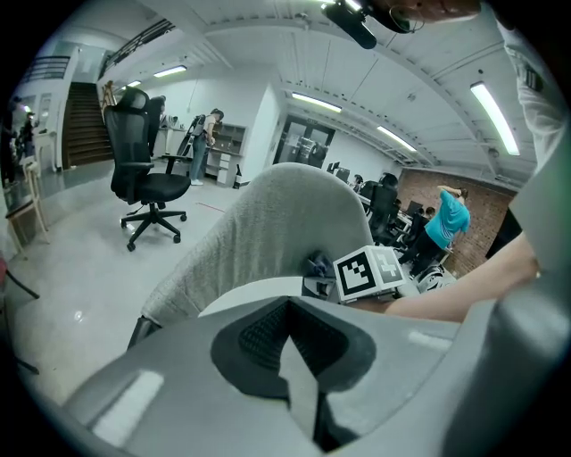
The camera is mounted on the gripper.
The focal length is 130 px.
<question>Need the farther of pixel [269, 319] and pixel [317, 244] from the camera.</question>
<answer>The more distant is pixel [317, 244].</answer>
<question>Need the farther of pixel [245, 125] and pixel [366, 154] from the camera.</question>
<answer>The more distant is pixel [366, 154].</answer>
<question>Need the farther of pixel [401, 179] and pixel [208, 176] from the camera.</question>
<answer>The more distant is pixel [401, 179].</answer>
